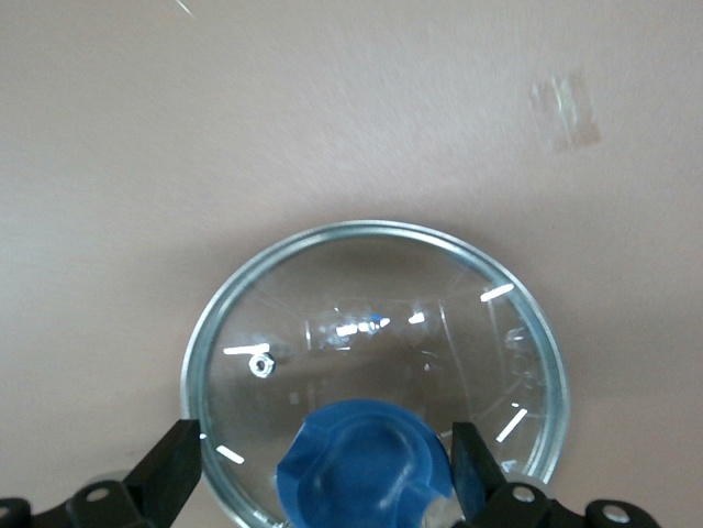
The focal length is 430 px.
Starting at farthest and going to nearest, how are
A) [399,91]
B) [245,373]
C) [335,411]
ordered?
1. [245,373]
2. [399,91]
3. [335,411]

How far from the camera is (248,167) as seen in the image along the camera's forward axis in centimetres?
17.9

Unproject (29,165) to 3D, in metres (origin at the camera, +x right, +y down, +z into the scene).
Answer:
(-0.143, -0.045, 0.185)

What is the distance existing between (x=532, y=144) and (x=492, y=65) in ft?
0.114

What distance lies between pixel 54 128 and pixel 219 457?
16.5cm

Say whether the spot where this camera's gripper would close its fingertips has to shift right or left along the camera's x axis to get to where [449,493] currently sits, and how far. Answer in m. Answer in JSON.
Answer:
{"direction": "right", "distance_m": 0.043}

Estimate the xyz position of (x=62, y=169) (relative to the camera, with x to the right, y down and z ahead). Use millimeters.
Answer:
(-128, -43, 184)

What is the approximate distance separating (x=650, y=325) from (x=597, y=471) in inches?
2.81

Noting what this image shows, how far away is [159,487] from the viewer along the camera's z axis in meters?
0.119

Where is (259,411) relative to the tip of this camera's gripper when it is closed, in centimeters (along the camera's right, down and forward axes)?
(-3.4, 0.4, 3.3)

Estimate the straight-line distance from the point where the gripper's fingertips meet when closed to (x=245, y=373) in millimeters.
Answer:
52

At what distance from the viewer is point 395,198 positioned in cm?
17.7

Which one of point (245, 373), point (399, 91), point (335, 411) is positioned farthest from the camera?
point (245, 373)

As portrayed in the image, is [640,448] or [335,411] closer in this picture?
[335,411]

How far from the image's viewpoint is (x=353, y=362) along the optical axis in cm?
19.1

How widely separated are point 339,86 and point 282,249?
71mm

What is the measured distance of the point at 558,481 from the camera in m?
0.195

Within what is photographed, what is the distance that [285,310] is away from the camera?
0.188m

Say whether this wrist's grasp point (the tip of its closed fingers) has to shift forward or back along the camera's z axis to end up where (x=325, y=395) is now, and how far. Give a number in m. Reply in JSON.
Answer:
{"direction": "forward", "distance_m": 0.030}

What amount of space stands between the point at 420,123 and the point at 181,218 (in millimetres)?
109

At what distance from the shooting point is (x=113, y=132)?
0.590 feet

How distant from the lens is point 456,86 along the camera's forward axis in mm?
168

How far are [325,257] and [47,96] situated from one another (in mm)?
136

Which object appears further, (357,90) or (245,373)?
(245,373)

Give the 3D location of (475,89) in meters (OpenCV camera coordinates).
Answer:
(0.048, -0.071, 0.168)

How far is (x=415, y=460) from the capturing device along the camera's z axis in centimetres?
14.2

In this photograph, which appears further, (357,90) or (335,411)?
(357,90)
